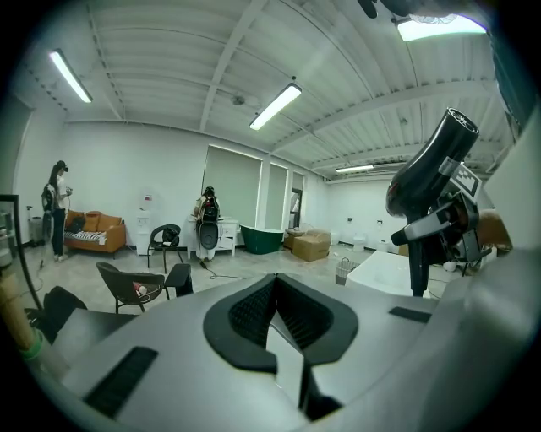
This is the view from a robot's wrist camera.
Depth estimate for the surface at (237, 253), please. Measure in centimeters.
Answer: The surface at (237, 253) appears at a camera distance of 280.1 cm.
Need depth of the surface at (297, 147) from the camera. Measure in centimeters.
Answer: From the viewpoint of this photo, the surface at (297, 147) is 316.6 cm away.
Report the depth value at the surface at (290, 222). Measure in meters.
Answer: The camera sees the surface at (290, 222) at a depth of 4.569 m.
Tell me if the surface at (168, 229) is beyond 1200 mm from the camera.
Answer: yes
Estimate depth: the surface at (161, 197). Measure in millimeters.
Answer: The distance between the lens and the surface at (161, 197) is 2160 mm.
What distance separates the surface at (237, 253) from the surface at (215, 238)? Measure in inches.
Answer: The vector from the surface at (237, 253) to the surface at (215, 238) has a length of 37.5 in.
